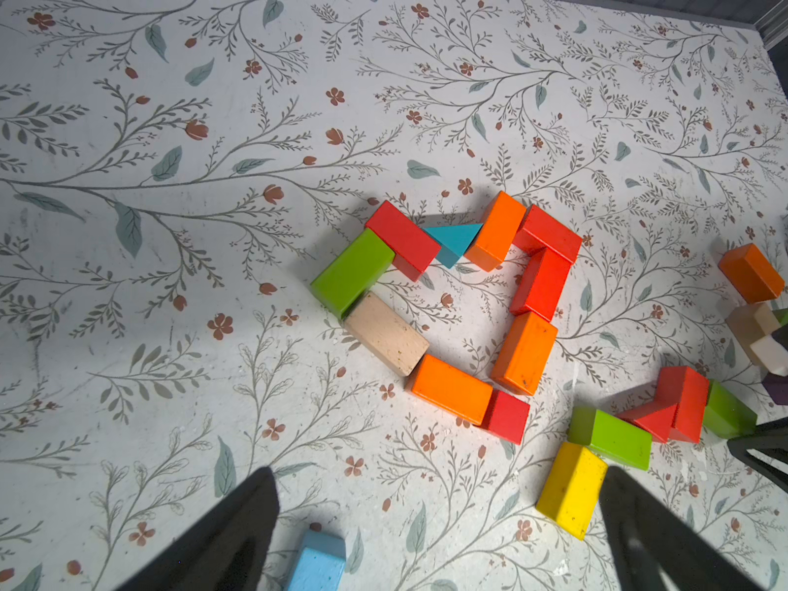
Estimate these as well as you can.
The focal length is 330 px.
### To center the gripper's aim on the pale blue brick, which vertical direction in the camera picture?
down

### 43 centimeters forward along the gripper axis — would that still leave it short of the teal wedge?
no

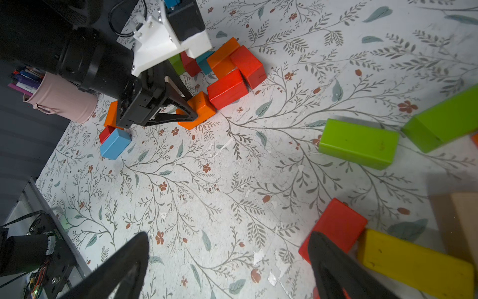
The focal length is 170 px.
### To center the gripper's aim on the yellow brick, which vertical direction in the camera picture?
down

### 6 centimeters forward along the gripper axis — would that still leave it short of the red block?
no

